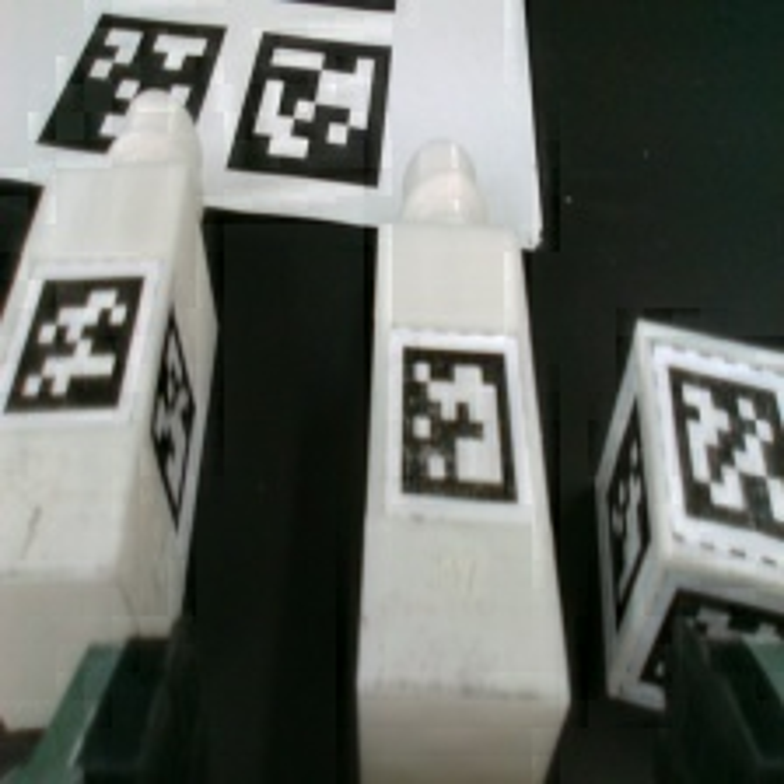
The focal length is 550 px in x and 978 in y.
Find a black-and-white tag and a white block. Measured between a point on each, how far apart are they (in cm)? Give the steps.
Black-and-white tag: at (313, 106), depth ≈ 19.0 cm
White block: at (691, 481), depth ≈ 9.5 cm
Gap across the image ≈ 10.1 cm
Depth gap = 19.0 - 9.5 = 9.5 cm
Distance = √(gap across the image² + depth gap²) = √(10.1² + 9.5²) = 13.9 cm
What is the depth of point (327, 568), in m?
0.121
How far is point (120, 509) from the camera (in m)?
0.091
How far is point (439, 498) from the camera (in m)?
0.093
